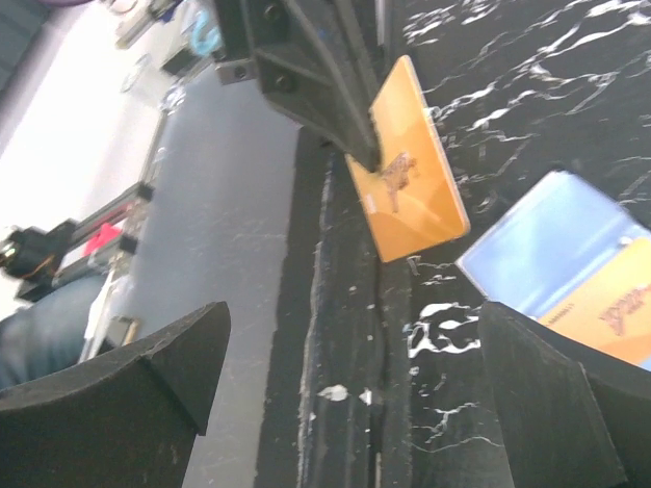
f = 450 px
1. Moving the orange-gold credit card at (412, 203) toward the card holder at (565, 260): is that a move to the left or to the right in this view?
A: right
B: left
A
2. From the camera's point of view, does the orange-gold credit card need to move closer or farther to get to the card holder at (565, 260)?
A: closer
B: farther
B
